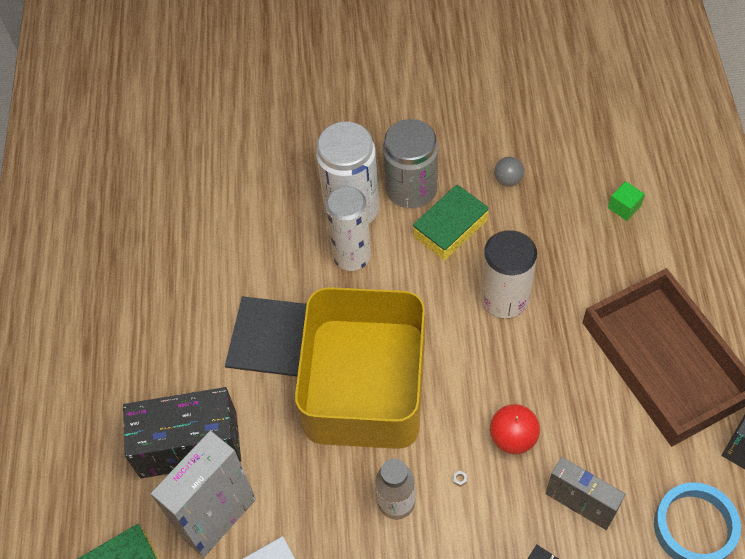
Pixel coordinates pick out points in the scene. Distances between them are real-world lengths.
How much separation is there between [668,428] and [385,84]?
2.221ft

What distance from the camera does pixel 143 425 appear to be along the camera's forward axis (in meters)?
1.26

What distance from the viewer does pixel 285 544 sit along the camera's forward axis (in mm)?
1235

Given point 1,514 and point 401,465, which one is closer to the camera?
point 401,465

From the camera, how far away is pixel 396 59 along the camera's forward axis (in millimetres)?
1633

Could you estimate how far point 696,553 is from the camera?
1204 mm

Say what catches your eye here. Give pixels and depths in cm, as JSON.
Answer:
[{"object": "jar", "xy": [410, 163], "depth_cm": 139.7}]

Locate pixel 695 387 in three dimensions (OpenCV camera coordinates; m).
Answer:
(0.410, 0.137, 1.330)

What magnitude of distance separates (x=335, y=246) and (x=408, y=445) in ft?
0.93

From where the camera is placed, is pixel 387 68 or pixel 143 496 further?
pixel 387 68

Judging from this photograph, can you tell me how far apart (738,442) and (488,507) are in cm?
30.5

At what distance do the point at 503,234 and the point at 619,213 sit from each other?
23.4 centimetres

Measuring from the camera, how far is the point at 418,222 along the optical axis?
56.67 inches

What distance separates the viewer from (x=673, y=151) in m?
1.52

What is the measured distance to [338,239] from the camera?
54.07 inches

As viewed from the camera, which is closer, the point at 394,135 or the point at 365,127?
the point at 394,135

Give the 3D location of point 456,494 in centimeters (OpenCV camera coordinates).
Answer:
(10.2, 26.2, 127.7)

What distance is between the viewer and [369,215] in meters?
1.46
